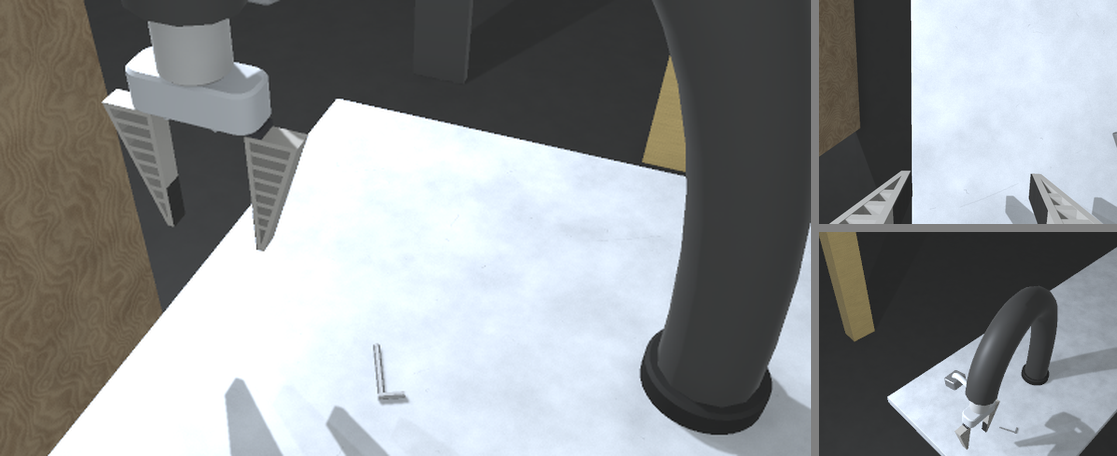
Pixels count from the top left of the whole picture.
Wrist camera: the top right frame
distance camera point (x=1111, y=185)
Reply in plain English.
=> 24.9 cm, roughly.
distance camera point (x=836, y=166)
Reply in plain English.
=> 97.0 cm, roughly.
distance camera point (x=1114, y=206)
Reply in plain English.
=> 25.3 cm, roughly.
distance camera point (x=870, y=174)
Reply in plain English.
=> 97.1 cm, roughly.
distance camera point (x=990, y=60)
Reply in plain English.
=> 22.9 cm, roughly.
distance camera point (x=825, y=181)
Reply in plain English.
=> 98.4 cm, roughly.
